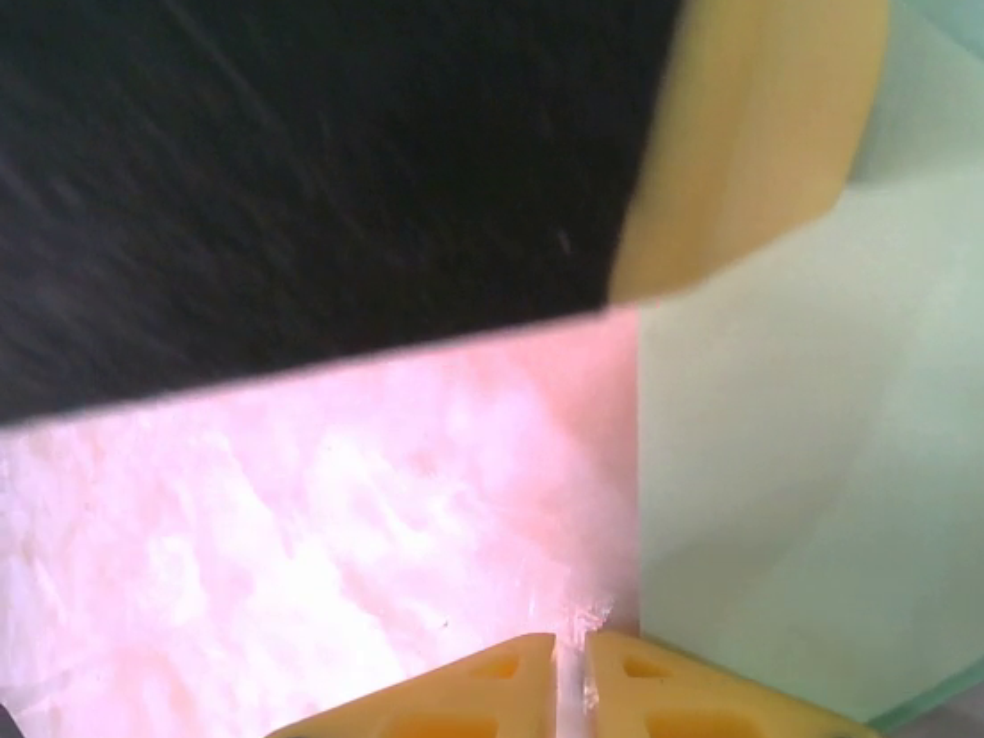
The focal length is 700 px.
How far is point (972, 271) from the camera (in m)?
0.069
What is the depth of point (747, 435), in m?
0.083
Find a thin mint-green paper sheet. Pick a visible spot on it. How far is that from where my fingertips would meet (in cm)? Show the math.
Where the fingertips would meet: pixel (576, 666), depth ≈ 9.3 cm
Thin mint-green paper sheet: pixel (888, 442), depth ≈ 7.4 cm
Forward = object depth − fingertip depth = 7.4 − 9.3 = -1.9 cm
Right of the fingertips ≈ 3.3 cm
Down from the fingertips ≈ -3.1 cm
Total distance = √(forward² + right² + down²) = √((-1.9)² + 3.3² + (-3.1)²) = 4.9 cm
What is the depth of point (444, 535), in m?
0.112
